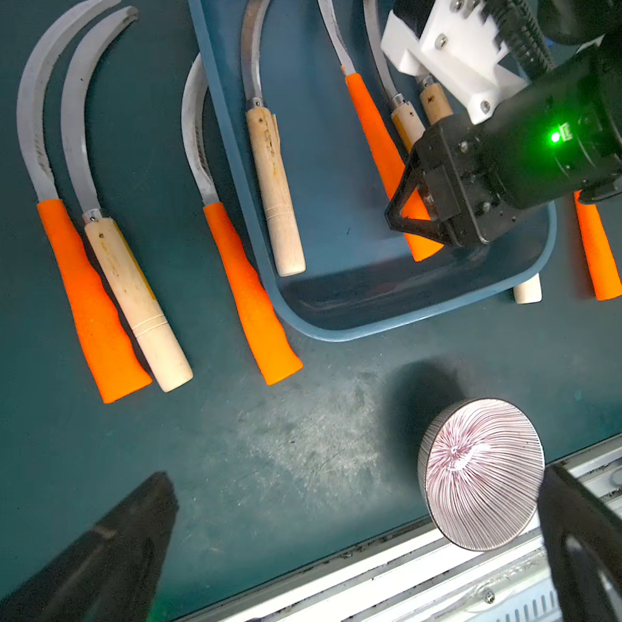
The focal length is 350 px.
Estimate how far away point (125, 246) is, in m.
0.259
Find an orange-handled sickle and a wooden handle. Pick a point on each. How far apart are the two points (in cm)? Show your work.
Orange-handled sickle: at (118, 374), depth ≈ 24.9 cm
Wooden handle: at (126, 279), depth ≈ 25.3 cm
Difference in the image plane ≈ 6.4 cm
Depth difference = 25.3 − 24.9 = 0.4 cm
Distance = √(difference in the image plane² + depth difference²) = √(6.4² + 0.4²) = 6.4 cm
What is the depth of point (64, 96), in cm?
26.2
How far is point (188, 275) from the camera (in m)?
0.283
